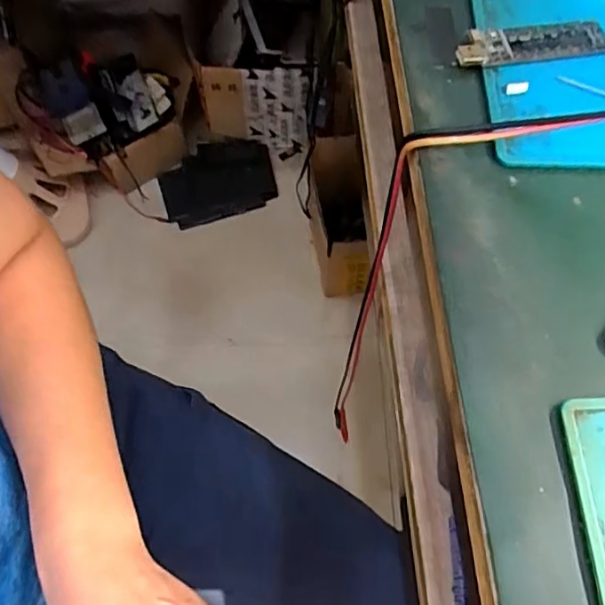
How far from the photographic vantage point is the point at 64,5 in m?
1.458

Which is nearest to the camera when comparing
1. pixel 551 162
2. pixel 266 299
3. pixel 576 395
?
pixel 576 395

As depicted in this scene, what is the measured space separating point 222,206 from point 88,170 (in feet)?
0.902

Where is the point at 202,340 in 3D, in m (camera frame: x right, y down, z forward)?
(-0.196, 0.087, 1.136)

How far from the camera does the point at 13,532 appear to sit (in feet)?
1.039

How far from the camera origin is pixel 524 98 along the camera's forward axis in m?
0.345

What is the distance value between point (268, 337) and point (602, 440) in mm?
915

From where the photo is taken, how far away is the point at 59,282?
34.7 cm

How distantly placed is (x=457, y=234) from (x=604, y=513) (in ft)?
0.478

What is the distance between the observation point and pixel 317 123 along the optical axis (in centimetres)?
75.3

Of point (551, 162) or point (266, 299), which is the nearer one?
point (551, 162)

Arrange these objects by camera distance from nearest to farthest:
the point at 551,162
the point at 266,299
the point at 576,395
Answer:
the point at 576,395 → the point at 551,162 → the point at 266,299

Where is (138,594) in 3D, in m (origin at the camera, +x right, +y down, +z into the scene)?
(-0.081, 0.146, 0.269)

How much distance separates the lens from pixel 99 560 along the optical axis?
0.276 m

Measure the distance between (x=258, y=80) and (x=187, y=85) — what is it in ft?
0.551

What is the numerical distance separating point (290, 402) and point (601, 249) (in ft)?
2.859

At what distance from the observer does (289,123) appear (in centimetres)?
127.3

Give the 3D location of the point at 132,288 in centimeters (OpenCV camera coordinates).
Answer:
(-33.8, -1.6, 116.8)

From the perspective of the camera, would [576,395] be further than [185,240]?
No

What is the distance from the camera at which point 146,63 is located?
1298 mm

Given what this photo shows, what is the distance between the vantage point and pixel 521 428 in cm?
24.9
